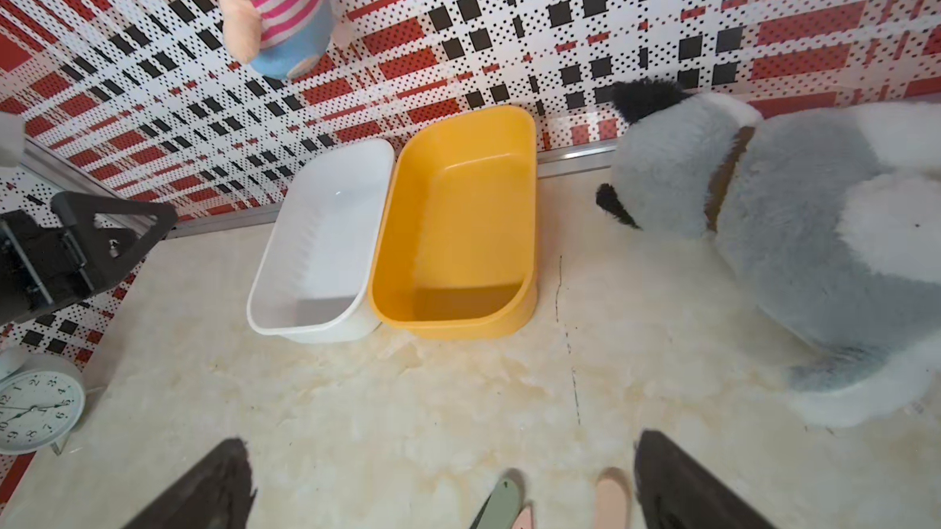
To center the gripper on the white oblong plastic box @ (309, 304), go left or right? Left.
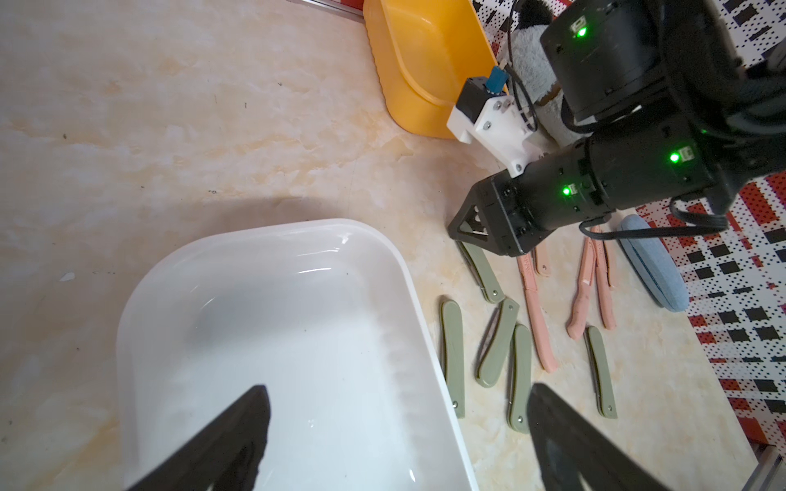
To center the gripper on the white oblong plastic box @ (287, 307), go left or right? Left.
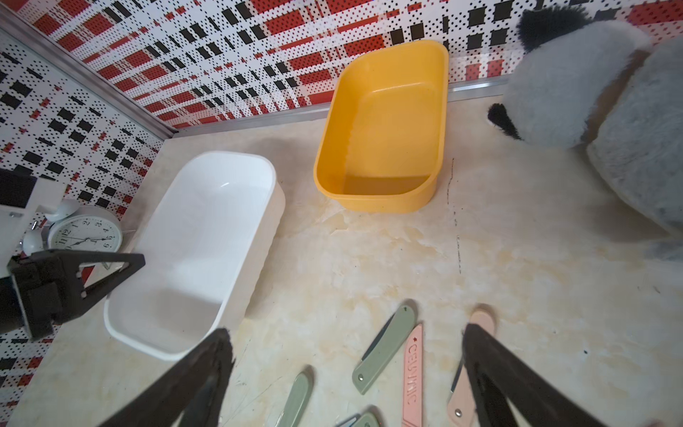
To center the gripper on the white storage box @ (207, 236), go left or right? Left.
